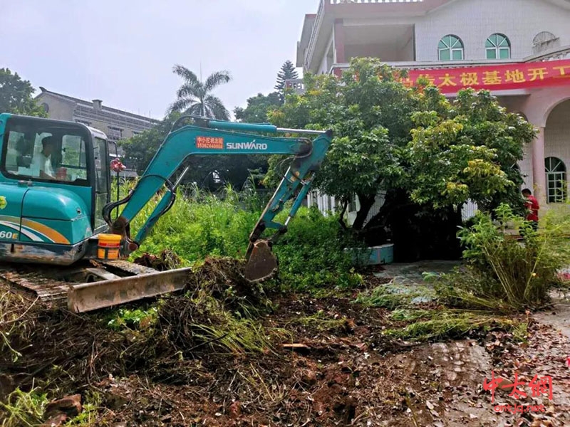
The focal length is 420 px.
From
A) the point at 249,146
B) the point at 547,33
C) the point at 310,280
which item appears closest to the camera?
the point at 249,146

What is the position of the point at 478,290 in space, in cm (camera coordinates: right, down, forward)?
(257, 103, 562)

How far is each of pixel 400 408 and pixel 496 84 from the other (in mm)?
13396

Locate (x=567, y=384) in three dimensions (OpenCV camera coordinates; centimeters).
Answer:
(231, 140, 346)

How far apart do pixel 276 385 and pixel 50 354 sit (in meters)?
1.99

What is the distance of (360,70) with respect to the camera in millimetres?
9594

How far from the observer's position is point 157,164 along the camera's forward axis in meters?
5.54

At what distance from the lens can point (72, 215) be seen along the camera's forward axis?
4.74 metres

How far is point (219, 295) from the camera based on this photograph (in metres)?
5.28

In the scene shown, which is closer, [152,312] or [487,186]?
[152,312]

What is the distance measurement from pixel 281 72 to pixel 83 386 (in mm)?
51474

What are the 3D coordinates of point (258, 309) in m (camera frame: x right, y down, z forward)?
(-0.35, 1.25, 5.50)

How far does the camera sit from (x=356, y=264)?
8.57 meters

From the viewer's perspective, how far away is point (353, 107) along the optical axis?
903 centimetres

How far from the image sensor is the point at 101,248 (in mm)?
4848

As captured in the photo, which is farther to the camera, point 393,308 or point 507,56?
point 507,56

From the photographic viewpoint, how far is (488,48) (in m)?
16.9

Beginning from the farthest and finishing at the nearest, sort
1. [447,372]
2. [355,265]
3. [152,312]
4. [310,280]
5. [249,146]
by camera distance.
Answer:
[355,265], [310,280], [249,146], [152,312], [447,372]

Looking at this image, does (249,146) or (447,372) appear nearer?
(447,372)

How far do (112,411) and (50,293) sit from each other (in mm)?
1665

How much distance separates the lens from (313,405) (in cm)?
323

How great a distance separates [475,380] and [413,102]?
7000 mm

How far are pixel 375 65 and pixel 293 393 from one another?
26.6 ft
